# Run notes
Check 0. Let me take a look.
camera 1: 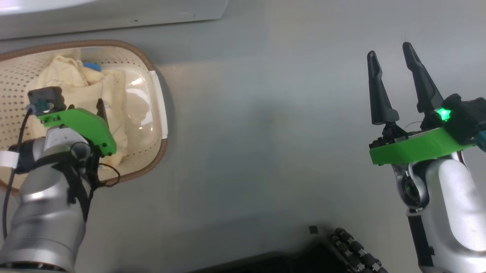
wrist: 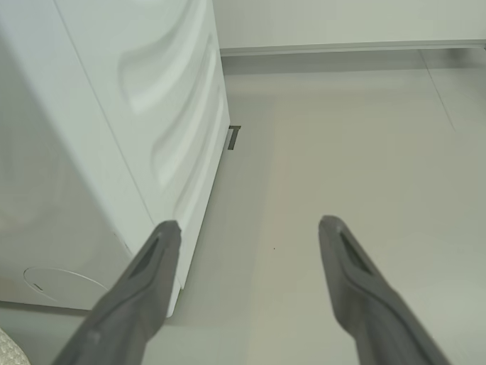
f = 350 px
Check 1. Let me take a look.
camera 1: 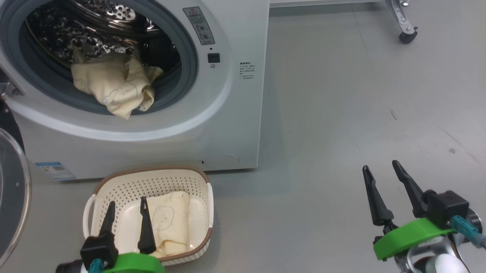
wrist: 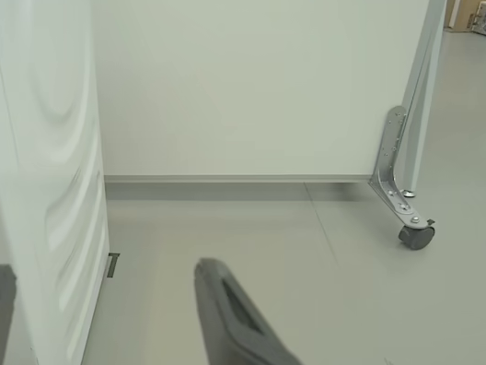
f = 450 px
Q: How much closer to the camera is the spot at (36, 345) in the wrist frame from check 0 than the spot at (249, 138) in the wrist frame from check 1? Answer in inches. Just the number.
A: 23.7
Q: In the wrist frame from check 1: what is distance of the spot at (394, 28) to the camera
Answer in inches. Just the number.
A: 39.2
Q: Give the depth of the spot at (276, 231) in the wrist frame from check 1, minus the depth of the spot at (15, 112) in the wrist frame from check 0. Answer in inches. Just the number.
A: 32.3
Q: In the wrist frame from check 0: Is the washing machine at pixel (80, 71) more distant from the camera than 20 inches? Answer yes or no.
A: No.
